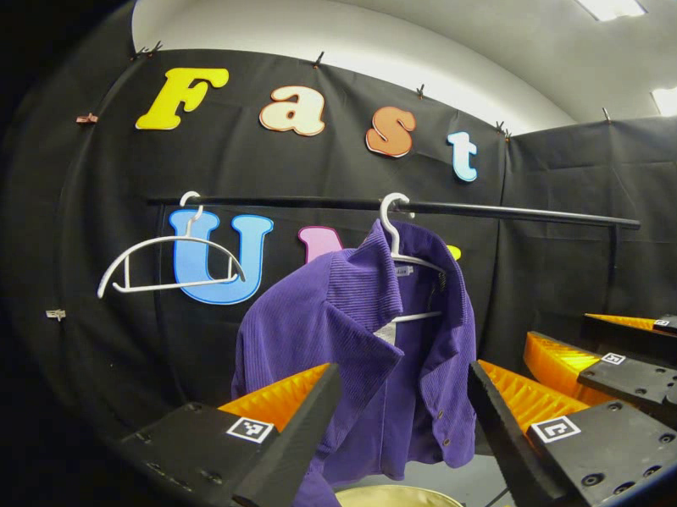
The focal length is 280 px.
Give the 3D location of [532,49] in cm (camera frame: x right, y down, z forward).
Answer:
(120.0, -161.7, 97.1)

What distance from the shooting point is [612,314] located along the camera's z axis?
0.543 m

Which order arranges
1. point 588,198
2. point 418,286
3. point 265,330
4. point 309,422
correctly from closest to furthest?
point 309,422, point 265,330, point 418,286, point 588,198

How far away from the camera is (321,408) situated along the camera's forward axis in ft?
0.369

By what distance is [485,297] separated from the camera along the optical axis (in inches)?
39.31

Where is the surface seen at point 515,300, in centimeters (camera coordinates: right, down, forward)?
(72.0, 24.0, 93.6)

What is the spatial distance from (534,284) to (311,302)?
3.244 ft

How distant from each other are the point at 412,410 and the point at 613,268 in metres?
0.860

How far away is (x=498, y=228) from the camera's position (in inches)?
38.94

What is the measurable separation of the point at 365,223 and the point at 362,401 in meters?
0.653

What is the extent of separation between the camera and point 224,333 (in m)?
0.719

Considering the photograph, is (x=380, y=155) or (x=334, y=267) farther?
(x=380, y=155)

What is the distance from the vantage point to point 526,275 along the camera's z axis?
35.60 inches

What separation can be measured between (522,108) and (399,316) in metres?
1.782

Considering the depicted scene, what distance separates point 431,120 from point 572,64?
151.3 cm

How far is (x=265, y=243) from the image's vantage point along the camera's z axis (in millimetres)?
764

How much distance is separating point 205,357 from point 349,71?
117.3cm

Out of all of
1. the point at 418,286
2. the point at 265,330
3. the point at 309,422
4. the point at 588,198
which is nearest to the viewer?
the point at 309,422

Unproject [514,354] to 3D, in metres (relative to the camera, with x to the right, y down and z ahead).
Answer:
(0.715, 0.511, 0.903)

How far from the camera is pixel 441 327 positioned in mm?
364

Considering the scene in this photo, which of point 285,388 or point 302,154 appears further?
point 302,154

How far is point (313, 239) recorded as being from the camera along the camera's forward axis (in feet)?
2.602

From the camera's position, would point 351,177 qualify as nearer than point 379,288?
No
